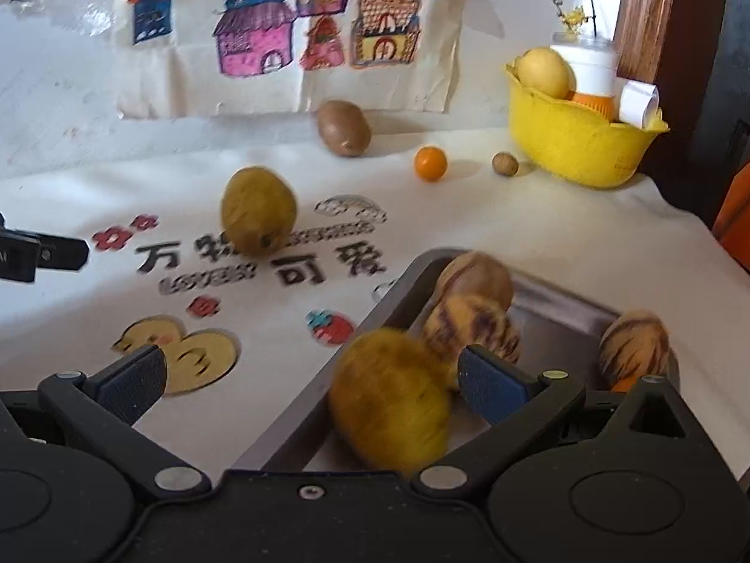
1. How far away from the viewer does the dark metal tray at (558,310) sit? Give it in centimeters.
28.1 cm
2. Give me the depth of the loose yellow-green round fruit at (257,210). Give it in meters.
0.289 m
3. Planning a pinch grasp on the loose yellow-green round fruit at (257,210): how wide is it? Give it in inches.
2.0 in
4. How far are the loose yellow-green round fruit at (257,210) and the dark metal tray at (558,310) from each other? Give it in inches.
8.6 in
